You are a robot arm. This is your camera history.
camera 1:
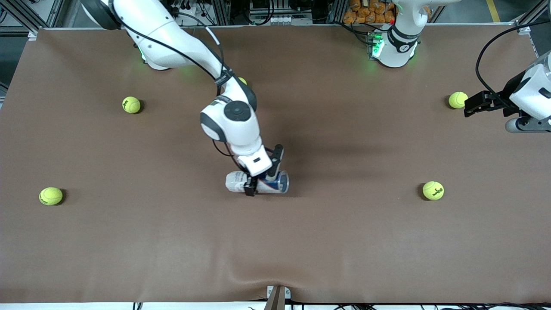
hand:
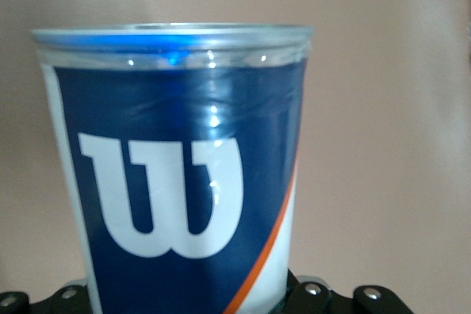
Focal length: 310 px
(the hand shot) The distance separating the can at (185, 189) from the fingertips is 0.096 meters.
